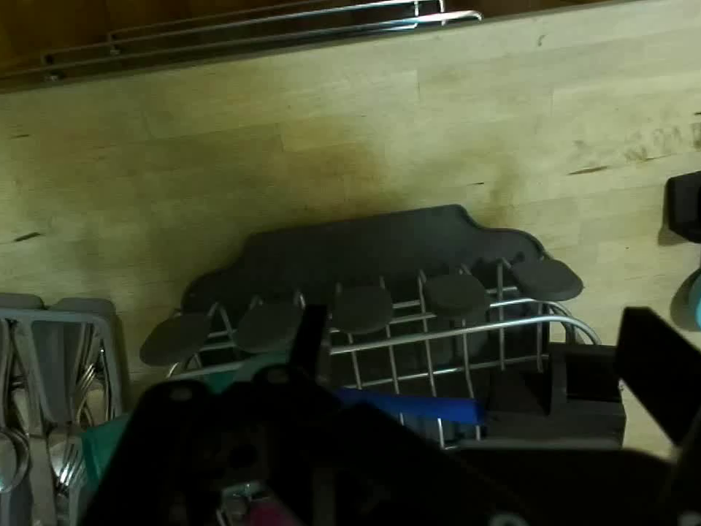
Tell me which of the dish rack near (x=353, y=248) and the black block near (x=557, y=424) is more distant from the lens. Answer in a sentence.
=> Of the two, the dish rack near (x=353, y=248) and the black block near (x=557, y=424), the farther is the dish rack.
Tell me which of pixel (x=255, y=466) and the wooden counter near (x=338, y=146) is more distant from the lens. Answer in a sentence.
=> Of the two, pixel (x=255, y=466) and the wooden counter near (x=338, y=146), the farther is the wooden counter near (x=338, y=146).
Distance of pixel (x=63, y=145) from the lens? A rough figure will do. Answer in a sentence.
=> In this image, the depth of pixel (x=63, y=145) is roughly 0.40 m.
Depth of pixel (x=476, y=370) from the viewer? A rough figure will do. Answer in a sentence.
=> In camera coordinates, pixel (x=476, y=370) has a depth of 0.47 m.
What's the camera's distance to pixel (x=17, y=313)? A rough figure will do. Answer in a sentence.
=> The camera is separated from pixel (x=17, y=313) by 0.43 m.
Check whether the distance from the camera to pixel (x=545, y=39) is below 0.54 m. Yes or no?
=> yes
